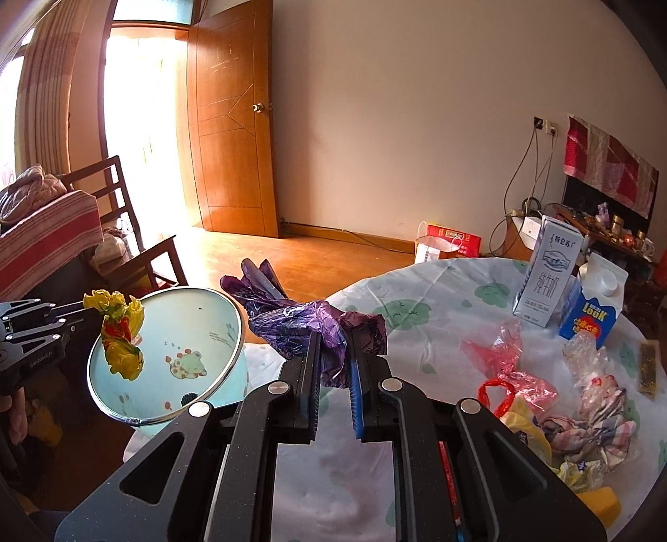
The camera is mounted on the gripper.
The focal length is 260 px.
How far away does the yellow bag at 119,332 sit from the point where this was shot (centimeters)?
17.0
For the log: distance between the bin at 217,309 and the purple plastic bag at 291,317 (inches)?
9.5
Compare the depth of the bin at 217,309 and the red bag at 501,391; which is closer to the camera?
red bag
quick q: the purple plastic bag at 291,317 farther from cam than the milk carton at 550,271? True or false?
false
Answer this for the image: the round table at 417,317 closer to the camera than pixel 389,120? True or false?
true
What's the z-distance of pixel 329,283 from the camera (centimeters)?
139.6
